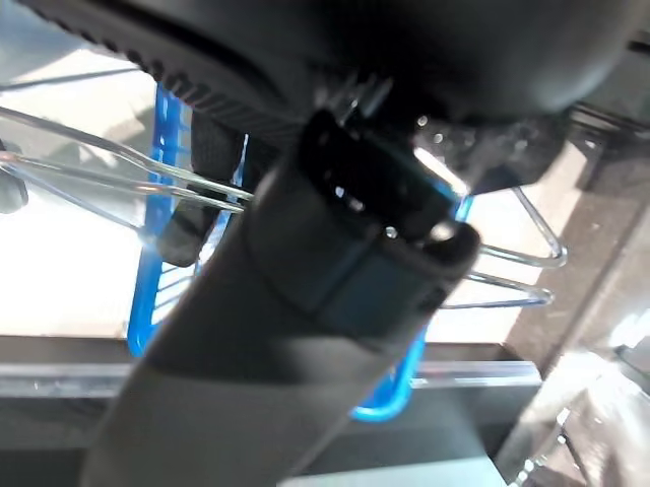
Input: By what amount is pixel (107, 196) deeper than pixel (78, 58)?
Output: Roughly 7.7 cm.
Input: Work out how far pixel (50, 76) is from the camera's viewpoint.
Output: Roughly 39.3 cm.
Input: Taking depth into account, what's the distance between pixel (613, 123) and pixel (107, 196)?
Output: Roughly 79.9 cm.
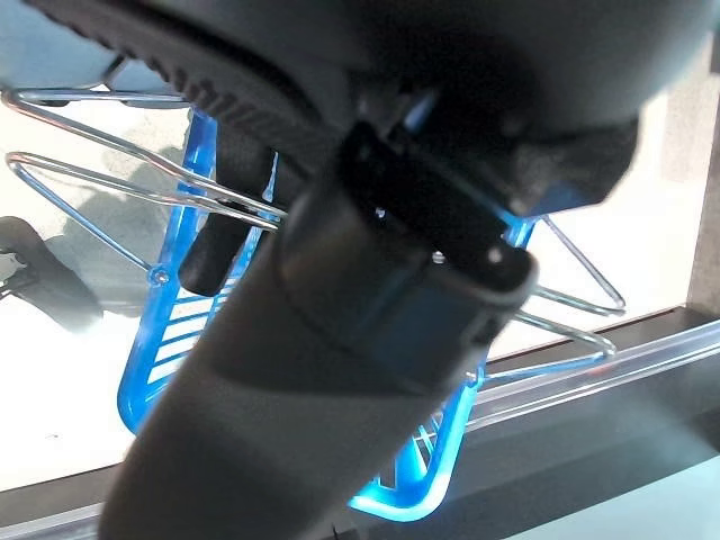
Input: By what amount is pixel (475, 423) deeper than pixel (160, 329)?
Output: Roughly 25.7 cm.
Input: Work out how far pixel (181, 119) is from the camera's viewpoint.
Output: Roughly 40.7 cm.
Input: Taking depth into account, what's the distance between pixel (109, 110) and pixel (160, 329)?
Output: Roughly 31.4 cm.
